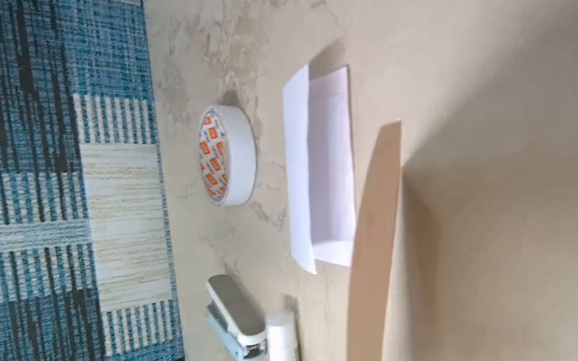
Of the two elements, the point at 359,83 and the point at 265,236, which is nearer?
the point at 359,83

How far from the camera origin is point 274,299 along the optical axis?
37.0 centimetres

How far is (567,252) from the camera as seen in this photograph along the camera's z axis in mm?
147

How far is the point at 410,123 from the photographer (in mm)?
220

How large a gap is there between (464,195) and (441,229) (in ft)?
0.073

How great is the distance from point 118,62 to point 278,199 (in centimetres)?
48.1

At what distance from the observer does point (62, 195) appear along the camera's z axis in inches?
26.07

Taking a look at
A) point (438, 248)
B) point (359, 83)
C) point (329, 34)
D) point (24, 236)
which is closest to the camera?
point (438, 248)

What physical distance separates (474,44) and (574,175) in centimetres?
7.4

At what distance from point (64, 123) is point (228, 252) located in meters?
0.371

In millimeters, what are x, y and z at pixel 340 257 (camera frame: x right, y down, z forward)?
(38, 53, 279)

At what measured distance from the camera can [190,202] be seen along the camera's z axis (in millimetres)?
558

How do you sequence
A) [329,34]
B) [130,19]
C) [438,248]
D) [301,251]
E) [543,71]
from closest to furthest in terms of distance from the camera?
[543,71] < [438,248] < [329,34] < [301,251] < [130,19]

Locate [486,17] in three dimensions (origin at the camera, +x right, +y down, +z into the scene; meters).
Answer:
(0.090, -0.069, 0.180)

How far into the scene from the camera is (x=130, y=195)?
0.707 metres

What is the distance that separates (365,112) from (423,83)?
4.8cm

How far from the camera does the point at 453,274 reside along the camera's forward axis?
0.196m

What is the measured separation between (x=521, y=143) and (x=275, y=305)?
26.8 cm

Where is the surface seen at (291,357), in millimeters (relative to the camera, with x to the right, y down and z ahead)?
(2, 142, 324)

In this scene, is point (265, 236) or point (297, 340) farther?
point (265, 236)

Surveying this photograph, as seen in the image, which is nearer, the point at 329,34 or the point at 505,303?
the point at 505,303

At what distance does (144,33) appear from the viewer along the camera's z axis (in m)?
0.741

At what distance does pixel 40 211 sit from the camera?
0.647 meters
